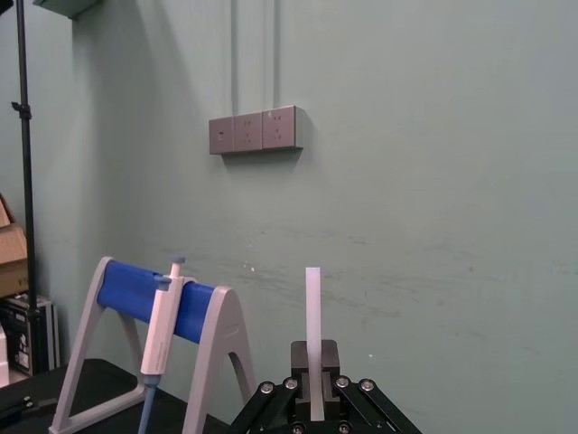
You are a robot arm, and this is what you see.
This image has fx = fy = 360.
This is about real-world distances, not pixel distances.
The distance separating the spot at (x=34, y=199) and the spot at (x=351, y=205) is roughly 61 inches.
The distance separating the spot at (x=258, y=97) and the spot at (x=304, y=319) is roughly 21 inches.
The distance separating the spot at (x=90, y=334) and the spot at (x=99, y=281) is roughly 3 inches.
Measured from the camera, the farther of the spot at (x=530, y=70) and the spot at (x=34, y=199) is the spot at (x=34, y=199).
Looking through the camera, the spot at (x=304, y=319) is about 32 inches away.
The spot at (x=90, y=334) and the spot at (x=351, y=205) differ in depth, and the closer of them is the spot at (x=90, y=334).
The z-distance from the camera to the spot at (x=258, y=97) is 33 inches.
